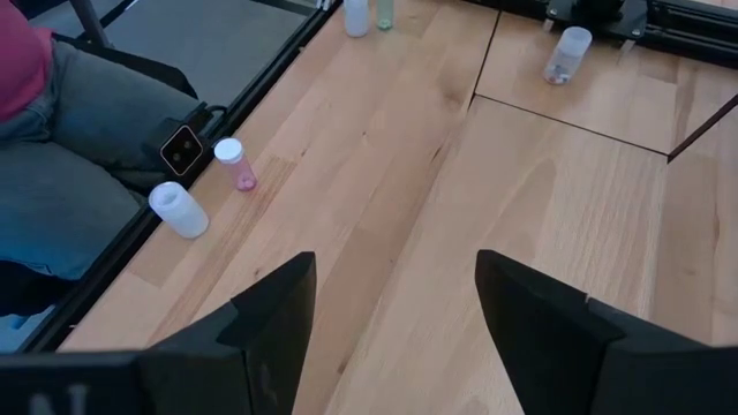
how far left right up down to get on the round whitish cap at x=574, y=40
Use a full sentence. Lining up the fingers on the round whitish cap at x=574, y=40 means moving them 8.9in right and 3.3in up.
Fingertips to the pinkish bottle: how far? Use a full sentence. Measured at the fingertips, my distance to the pinkish bottle is 11.7in.
